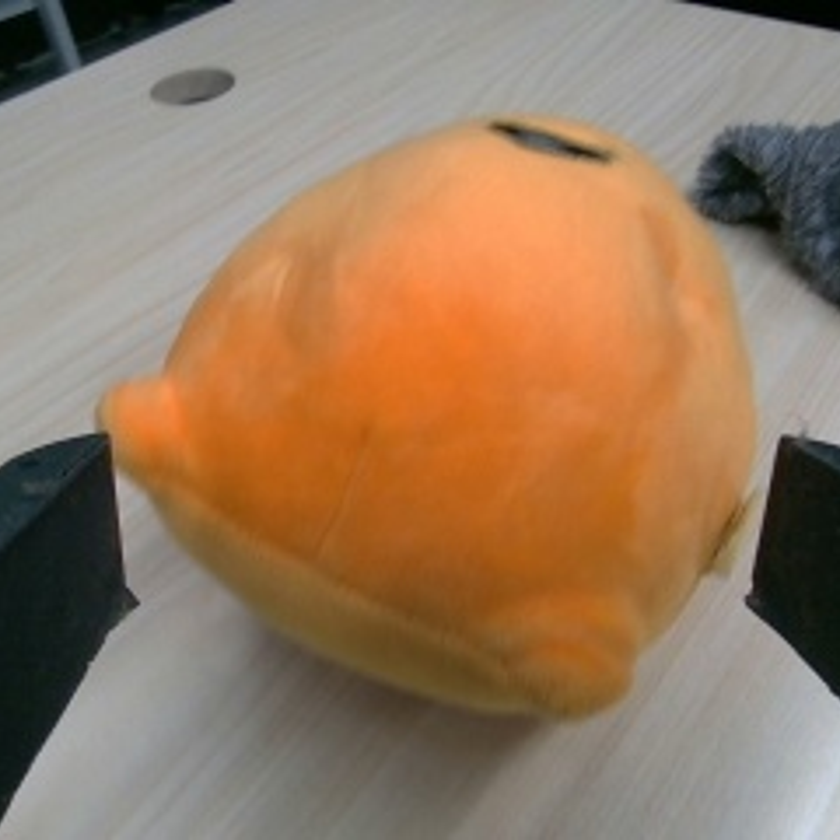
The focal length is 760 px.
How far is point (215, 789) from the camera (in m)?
0.18
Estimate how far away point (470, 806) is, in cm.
17.0
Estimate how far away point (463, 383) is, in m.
0.12
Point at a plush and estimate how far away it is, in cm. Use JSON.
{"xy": [453, 397], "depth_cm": 12.3}
